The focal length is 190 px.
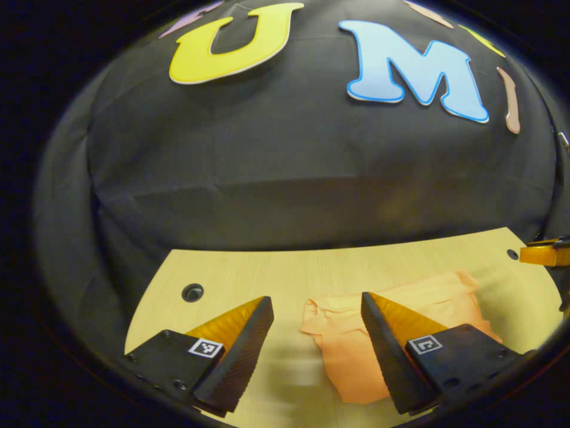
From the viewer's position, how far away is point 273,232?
0.433 m

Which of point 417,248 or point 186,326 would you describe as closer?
point 186,326

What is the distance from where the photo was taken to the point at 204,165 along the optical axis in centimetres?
36.7

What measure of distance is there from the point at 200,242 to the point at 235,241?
106mm

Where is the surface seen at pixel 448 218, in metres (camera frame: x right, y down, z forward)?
(0.455, 0.011, 0.387)

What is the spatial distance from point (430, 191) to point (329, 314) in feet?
1.264

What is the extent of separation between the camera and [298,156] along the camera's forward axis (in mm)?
342

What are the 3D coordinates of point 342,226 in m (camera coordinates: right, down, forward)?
(0.130, 0.033, 0.413)

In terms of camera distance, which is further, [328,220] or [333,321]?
[328,220]

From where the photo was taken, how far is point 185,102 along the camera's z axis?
0.302 metres

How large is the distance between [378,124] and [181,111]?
413 mm

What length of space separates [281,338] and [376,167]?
1.300 ft

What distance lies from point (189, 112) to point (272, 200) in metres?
0.293

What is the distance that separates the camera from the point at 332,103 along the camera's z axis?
0.942ft

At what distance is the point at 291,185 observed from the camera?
37.3 cm

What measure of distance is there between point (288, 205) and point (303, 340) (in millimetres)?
294

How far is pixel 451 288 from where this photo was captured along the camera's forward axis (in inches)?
9.70

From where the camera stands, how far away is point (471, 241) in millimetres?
344

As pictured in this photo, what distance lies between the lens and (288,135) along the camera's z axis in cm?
32.4

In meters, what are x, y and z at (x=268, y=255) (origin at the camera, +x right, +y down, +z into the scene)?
(-0.042, 0.111, 0.436)
